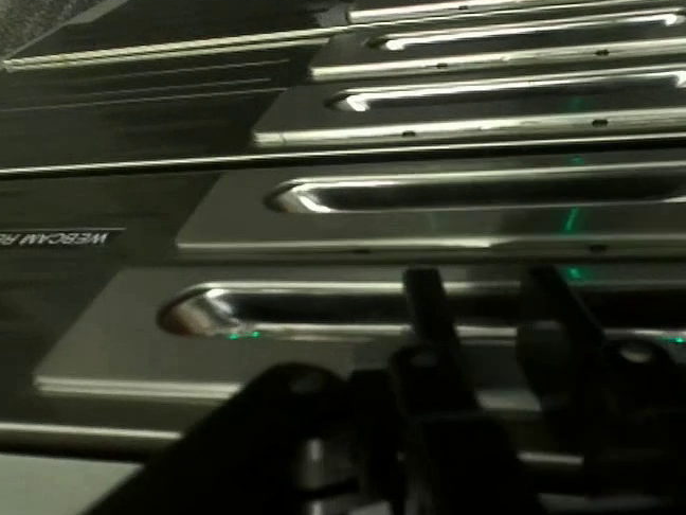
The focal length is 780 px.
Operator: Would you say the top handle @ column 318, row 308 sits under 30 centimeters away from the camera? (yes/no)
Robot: yes
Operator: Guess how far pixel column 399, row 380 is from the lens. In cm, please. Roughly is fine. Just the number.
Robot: 12
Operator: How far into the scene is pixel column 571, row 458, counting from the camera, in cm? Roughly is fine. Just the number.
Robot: 15
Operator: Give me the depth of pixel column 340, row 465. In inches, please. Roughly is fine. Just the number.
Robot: 5
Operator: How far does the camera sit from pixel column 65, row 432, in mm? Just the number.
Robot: 192
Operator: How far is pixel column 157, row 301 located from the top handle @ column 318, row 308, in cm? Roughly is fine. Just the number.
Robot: 5
